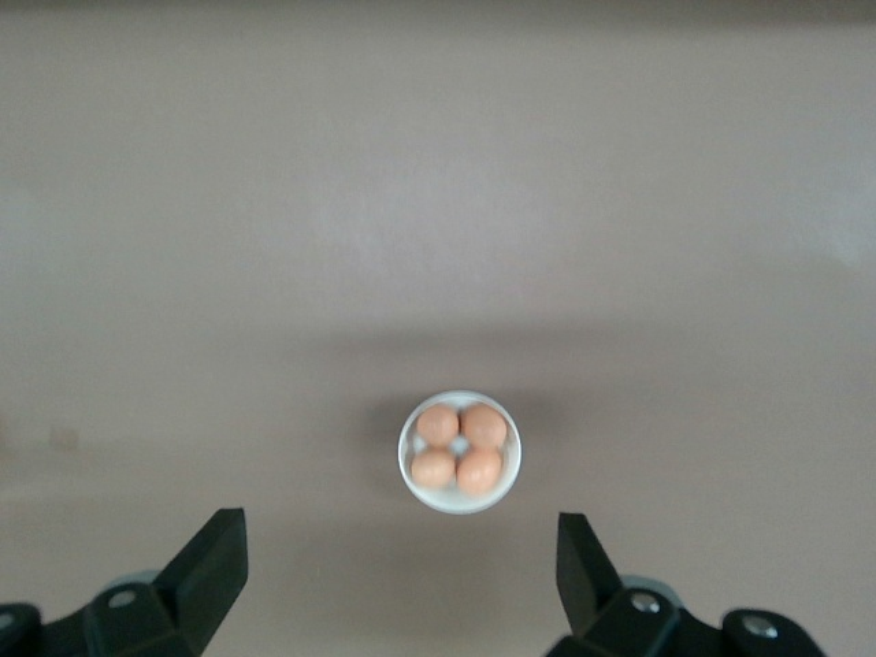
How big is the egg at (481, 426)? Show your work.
Real size ≈ 4.4 cm
Edges: (461, 426), (507, 426)
Size in pixels = 507 − 461 = 46 px
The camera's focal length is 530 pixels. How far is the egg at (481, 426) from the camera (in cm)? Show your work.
Depth = focal length × real size / size in pixels = 530 × 4.4 / 46 = 50.7 cm
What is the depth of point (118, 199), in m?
0.527
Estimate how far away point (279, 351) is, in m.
0.549
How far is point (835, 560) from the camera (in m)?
0.595
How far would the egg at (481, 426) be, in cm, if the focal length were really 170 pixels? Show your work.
Depth = focal length × real size / size in pixels = 170 × 4.4 / 46 = 16.3 cm
